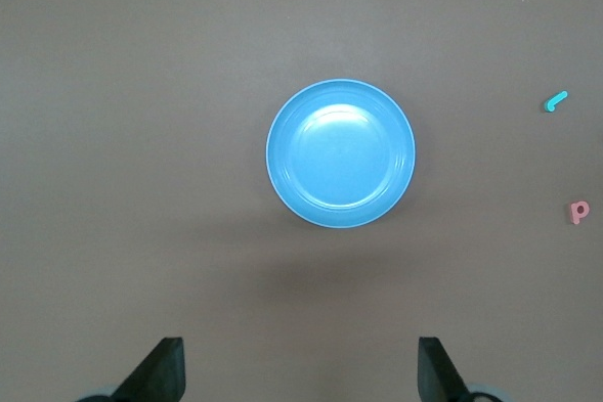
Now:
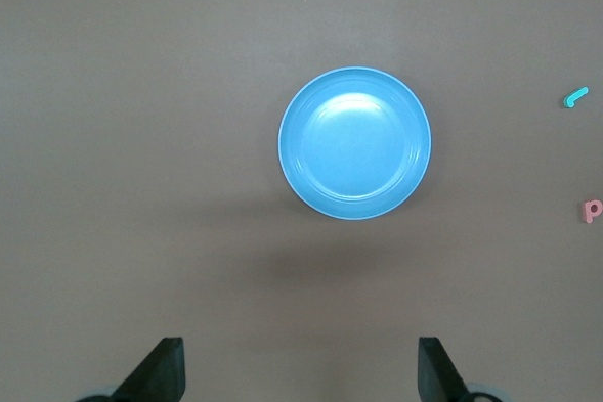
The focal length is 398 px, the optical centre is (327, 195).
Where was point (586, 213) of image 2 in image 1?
[572, 214]
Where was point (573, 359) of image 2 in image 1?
[569, 361]
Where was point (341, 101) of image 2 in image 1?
[326, 113]
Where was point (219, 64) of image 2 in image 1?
[207, 82]
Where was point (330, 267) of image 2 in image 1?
[322, 275]
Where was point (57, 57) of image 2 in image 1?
[53, 80]
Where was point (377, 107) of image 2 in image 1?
[362, 118]
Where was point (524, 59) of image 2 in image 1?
[503, 66]
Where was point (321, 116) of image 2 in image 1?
[308, 127]
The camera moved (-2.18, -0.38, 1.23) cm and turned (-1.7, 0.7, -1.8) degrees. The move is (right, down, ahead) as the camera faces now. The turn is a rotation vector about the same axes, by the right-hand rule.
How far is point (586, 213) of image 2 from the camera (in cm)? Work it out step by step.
Same point in image 1: (572, 214)
Lens distortion: small
Without the rotation = (572, 214) rotated by (1.7, -0.7, 1.8) degrees = (565, 210)
Disparity in x = 565 - 586 = -21 px
Pixels from centre = 565 - 327 = 238 px
Depth = (focal length · move right - pixels from centre · move ahead) / disparity = (398 · (-2.18) - 238 · 1.23) / (-21) = (-867.64 - 292.74) / (-21) = -1160.38 / (-21) = 55.3 cm
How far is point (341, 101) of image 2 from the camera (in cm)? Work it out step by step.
Same point in image 1: (326, 113)
Lens distortion: small
Without the rotation = (326, 113) rotated by (1.7, -0.7, 1.8) degrees = (324, 101)
Disparity in x = 324 - 341 = -17 px
Pixels from centre = 324 - 327 = -3 px
Depth = (focal length · move right - pixels from centre · move ahead) / disparity = (398 · (-2.18) - (-3) · 1.23) / (-17) = (-867.64 - (-3.69)) / (-17) = -863.95 / (-17) = 50.8 cm
